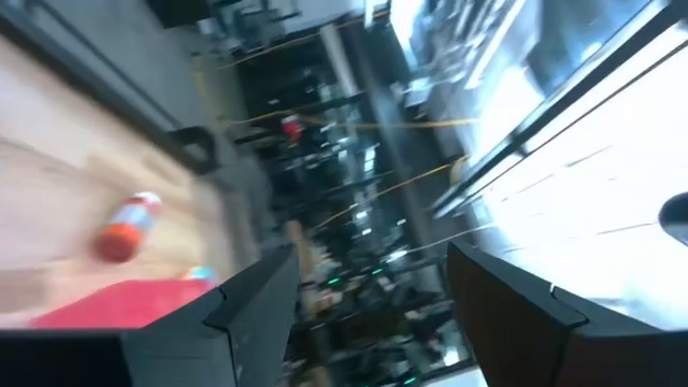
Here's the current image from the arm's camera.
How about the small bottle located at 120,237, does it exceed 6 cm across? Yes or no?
No.
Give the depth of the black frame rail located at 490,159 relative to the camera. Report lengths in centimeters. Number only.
284.8
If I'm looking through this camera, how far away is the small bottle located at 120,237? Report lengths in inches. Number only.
12.7
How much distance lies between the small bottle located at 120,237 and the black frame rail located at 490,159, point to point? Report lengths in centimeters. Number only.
290.5
